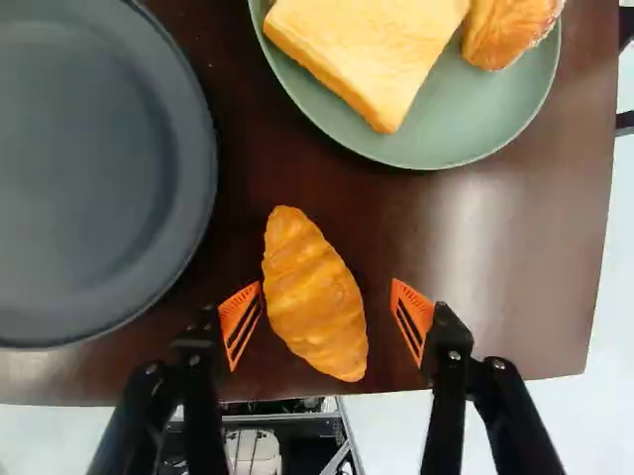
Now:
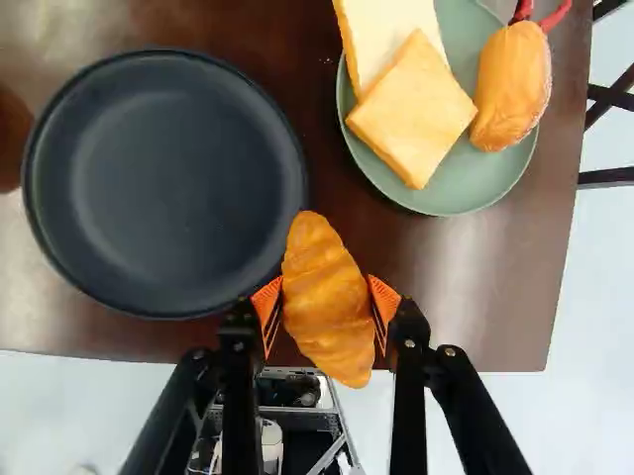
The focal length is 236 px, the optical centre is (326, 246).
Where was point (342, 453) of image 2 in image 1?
[346, 463]
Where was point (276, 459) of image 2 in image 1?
[273, 473]
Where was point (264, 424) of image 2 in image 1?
[258, 435]
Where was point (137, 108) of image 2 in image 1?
out of view
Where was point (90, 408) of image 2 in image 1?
[89, 422]
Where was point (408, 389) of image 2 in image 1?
on the gripper
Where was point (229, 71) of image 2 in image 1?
out of view
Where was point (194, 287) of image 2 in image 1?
[72, 299]
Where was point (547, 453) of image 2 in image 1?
[574, 438]
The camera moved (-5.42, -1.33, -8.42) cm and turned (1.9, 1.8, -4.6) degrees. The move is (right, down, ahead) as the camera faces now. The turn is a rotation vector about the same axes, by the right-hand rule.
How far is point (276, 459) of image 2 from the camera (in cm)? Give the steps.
Same point in image 1: (273, 473)
Lens distortion: too large to triangulate
Depth by eye ~ 60.8 cm
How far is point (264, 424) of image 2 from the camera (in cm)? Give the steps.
Same point in image 1: (258, 435)
Lens distortion: small
Without the rotation = (258, 435) rotated by (-1.9, -1.8, 4.6) degrees = (232, 444)
Shift in x = 232 - 264 = -32 px
Pixels from centre = 232 - 326 = -94 px
Depth = (focal length * move right - pixels from centre * move ahead) / shift = (236 * (-5.42) - (-94) * (-8.42)) / (-32) = (-1279.12 - 791.48) / (-32) = -2070.6 / (-32) = 64.7 cm
